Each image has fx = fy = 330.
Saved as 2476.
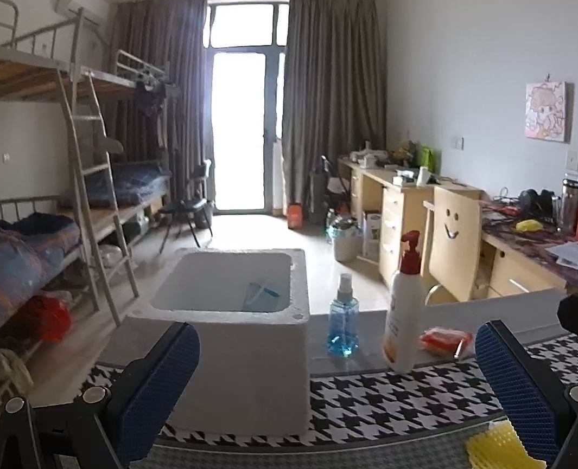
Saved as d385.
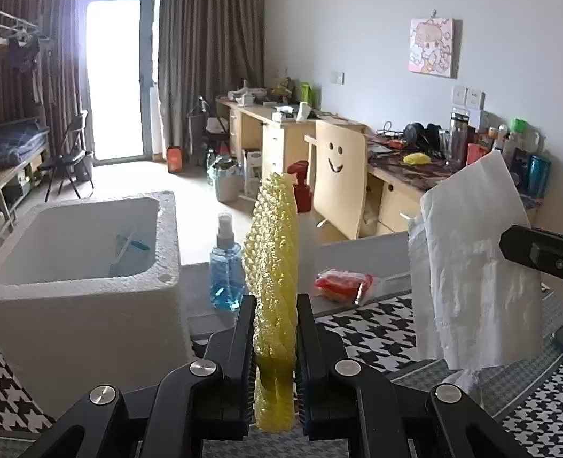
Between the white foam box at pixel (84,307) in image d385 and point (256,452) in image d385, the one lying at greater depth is point (256,452) in image d385.
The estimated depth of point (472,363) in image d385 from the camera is 0.15 m.
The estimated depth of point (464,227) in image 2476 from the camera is 1.05 m.
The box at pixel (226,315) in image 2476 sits 0.27 m from the camera.
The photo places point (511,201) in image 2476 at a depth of 1.31 m.
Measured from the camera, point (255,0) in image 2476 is 3.07 m away.
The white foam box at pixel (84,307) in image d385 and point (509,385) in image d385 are 0.42 m apart.
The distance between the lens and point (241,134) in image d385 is 2.44 m.
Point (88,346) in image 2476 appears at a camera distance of 1.44 m.
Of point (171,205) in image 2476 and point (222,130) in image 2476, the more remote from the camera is point (222,130) in image 2476.
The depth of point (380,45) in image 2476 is 3.19 m.
